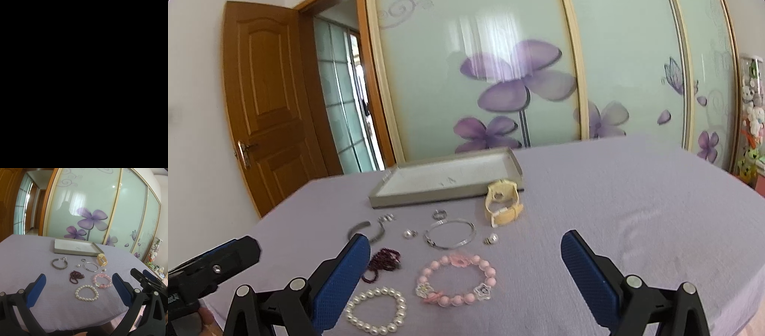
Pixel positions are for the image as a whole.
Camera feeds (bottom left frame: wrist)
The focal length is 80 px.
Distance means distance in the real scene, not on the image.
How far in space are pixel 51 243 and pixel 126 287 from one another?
486 millimetres

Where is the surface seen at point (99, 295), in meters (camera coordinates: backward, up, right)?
(-0.225, -0.141, 0.053)

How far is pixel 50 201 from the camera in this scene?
0.679 metres

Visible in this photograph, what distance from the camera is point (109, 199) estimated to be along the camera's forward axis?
849 millimetres

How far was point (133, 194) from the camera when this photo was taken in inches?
35.16

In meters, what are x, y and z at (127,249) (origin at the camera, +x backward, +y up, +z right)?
(-1.447, 0.044, 0.878)

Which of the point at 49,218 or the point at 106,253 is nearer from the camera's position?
the point at 106,253

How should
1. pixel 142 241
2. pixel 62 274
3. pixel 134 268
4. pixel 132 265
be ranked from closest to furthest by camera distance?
pixel 134 268
pixel 62 274
pixel 132 265
pixel 142 241

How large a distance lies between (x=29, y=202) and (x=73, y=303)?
3866mm

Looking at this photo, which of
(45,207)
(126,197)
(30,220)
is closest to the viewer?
(45,207)

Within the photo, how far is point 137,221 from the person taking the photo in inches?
46.63

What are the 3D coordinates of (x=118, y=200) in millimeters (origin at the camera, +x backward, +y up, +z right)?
(-902, 746, 512)

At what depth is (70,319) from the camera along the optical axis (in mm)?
136

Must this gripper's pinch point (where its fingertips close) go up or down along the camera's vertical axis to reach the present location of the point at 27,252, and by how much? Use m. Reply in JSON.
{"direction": "up", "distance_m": 0.033}

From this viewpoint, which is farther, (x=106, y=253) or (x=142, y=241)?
(x=142, y=241)

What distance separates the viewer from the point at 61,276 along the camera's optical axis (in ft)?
0.856

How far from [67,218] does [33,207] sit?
315.0 cm

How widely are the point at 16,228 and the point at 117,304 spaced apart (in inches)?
101.04

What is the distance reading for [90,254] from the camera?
0.449m

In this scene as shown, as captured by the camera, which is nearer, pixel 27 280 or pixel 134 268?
pixel 134 268

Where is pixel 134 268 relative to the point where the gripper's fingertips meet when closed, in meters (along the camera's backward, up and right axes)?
(-0.025, -0.004, 0.125)

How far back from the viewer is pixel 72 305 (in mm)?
172

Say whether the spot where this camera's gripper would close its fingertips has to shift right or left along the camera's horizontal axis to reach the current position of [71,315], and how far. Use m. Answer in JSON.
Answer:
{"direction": "left", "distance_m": 0.021}

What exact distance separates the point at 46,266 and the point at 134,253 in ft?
5.905

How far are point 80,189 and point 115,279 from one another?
0.977 m

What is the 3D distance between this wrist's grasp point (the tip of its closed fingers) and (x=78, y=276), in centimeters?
15.9

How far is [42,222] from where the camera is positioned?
758 mm
